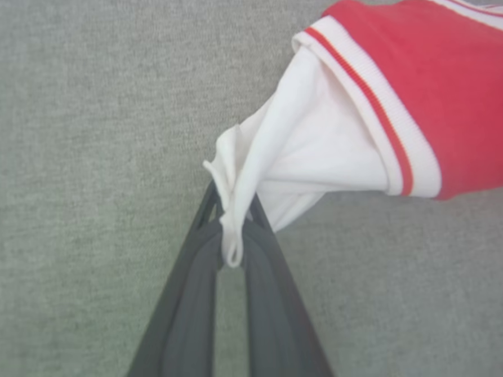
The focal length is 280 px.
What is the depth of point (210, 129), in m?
0.13
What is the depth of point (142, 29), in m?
0.14
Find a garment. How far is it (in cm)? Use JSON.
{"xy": [434, 102], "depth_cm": 9.7}
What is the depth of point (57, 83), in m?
0.13
